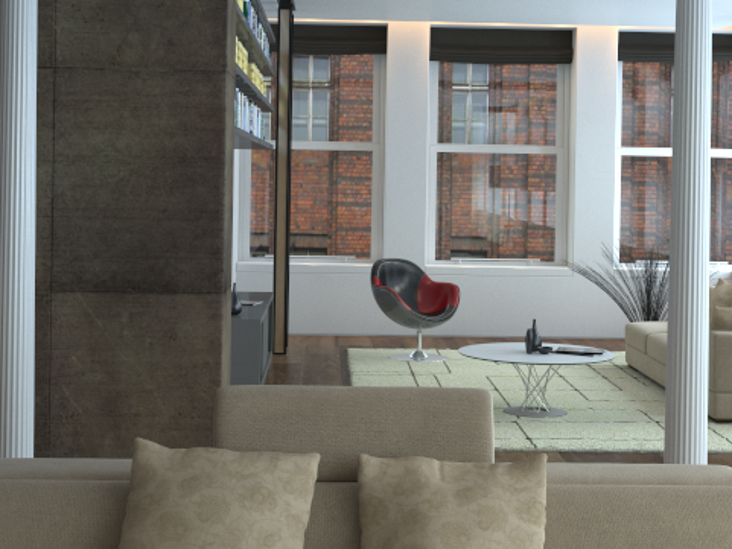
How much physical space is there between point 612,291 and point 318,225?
306 cm

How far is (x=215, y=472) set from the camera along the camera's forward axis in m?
3.64

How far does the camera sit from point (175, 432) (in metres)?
6.18

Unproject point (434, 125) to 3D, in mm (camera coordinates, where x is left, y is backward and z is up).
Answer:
(-674, -13221, 1470)

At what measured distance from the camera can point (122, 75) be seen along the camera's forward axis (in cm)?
605

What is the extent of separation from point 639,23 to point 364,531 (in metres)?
9.59

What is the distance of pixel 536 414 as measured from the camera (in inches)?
343

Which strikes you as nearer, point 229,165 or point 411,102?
point 229,165

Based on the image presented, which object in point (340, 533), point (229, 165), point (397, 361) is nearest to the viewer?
point (340, 533)

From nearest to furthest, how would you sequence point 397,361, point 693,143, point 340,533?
point 340,533, point 693,143, point 397,361

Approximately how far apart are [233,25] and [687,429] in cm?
279

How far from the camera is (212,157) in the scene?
6.09 meters

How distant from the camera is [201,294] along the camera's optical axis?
6135mm

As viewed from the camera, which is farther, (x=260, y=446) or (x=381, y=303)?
(x=381, y=303)

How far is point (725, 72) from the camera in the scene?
13265 mm

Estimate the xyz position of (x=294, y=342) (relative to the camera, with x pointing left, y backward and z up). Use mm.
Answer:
(651, -12381, -619)

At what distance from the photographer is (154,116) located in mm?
6068

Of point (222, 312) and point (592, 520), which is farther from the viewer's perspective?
point (222, 312)

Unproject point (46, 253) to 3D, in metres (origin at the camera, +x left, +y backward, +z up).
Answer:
(1.44, -6.10, 0.10)

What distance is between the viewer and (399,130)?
1286cm

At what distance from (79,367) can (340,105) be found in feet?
24.3

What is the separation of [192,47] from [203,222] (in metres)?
0.79

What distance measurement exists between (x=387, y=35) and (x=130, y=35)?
7122mm
